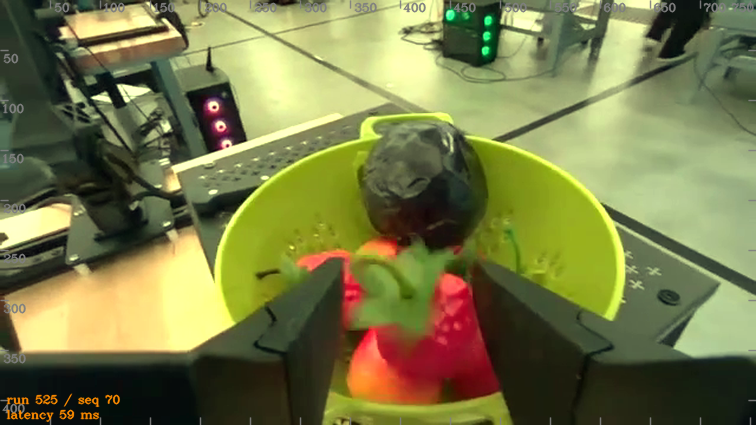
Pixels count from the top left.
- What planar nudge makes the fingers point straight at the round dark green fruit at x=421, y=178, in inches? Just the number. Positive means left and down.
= [-0.3, -0.4]
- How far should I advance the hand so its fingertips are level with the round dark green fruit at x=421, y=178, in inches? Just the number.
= 2.4
